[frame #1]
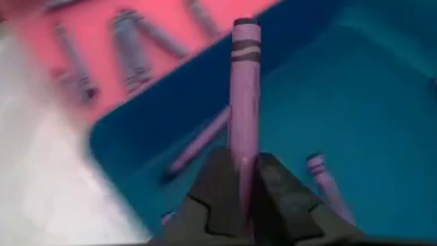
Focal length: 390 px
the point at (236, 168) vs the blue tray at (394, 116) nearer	The point at (236, 168)
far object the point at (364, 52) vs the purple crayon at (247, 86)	The point at (364, 52)
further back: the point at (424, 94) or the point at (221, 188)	The point at (424, 94)
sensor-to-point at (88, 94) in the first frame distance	11.1 inches
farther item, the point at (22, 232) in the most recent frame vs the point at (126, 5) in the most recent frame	The point at (126, 5) in the most recent frame
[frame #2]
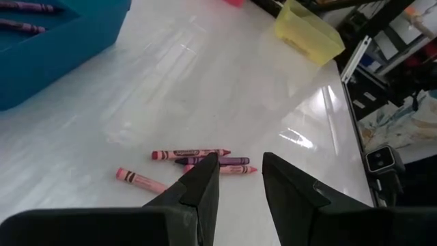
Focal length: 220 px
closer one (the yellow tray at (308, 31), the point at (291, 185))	The point at (291, 185)
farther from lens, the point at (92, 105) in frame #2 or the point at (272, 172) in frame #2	The point at (92, 105) in frame #2
